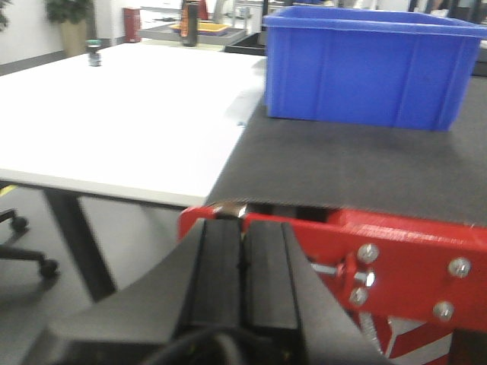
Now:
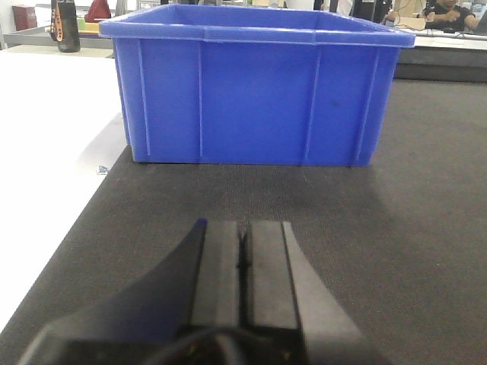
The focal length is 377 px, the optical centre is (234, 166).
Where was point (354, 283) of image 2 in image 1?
[431, 185]
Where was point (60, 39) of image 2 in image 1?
[184, 35]
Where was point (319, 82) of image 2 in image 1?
[415, 63]
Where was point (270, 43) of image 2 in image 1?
[381, 33]
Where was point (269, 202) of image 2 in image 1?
[370, 144]
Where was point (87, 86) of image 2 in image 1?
[212, 71]
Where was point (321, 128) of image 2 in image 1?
[413, 99]
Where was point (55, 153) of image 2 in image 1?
[208, 111]
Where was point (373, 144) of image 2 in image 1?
[454, 113]
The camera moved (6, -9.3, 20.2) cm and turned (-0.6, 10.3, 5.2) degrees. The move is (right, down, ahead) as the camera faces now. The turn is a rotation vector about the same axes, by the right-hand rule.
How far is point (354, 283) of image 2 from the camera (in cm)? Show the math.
Match in image 1: (431, 185)
Lens distortion: small
Without the rotation = (431, 185) rotated by (0.6, -10.3, -5.2) degrees = (352, 166)
Parallax in y = 166 - 283 = -117 px
Pixels from centre = 166 - 166 = 0 px
Depth = (focal length × move down - pixels from centre × move ahead) / parallax = (377 × (-9.3) - 0 × 20.2) / (-117) = (-3506.1 - 0) / (-117) = -3506.1 / (-117) = 30.0 cm
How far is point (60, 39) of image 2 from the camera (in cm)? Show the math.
Match in image 1: (184, 35)
Lens distortion: small
Without the rotation = (184, 35) rotated by (0.6, -10.3, -5.2) degrees = (100, 33)
Parallax in x = 100 - 60 = 40 px
Pixels from centre = 100 - 234 = -134 px
Depth = (focal length × move right - pixels from centre × move ahead) / parallax = (377 × 6 - (-134) × 20.2) / 40 = (2262 - (-2706.8)) / 40 = 4968.8 / 40 = 124.2 cm
